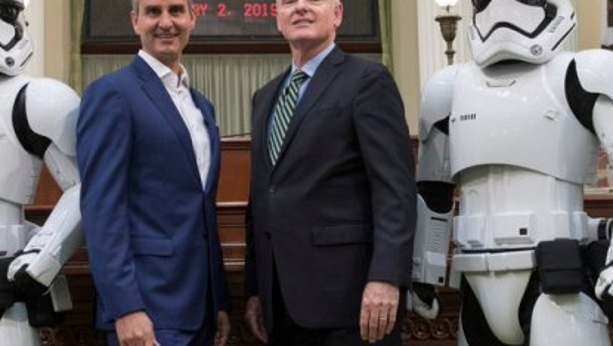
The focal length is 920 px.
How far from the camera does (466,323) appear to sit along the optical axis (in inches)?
99.1

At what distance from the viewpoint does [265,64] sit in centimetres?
862

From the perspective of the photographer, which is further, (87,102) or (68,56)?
(68,56)

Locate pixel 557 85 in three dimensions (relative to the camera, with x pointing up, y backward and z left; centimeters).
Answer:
(23, -246, -66)

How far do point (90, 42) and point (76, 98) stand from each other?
242 inches

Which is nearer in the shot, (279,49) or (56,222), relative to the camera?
(56,222)

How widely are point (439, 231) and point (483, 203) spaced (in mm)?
214

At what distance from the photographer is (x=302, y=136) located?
7.83ft

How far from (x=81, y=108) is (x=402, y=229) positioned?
88cm

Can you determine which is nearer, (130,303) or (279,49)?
(130,303)

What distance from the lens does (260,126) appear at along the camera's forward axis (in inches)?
100

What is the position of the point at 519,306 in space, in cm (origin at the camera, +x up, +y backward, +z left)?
(-35, -237, -55)

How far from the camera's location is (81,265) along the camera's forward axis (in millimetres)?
2951

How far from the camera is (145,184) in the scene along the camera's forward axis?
92.3 inches

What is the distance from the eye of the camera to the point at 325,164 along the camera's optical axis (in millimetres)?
2367

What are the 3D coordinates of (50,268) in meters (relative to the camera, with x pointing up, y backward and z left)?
(-0.24, -2.31, 0.65)

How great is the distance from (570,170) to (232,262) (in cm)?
118

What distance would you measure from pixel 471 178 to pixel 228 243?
999 millimetres

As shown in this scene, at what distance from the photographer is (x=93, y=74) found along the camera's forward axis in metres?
8.46

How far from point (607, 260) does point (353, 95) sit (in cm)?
76

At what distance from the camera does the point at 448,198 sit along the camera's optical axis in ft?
8.85
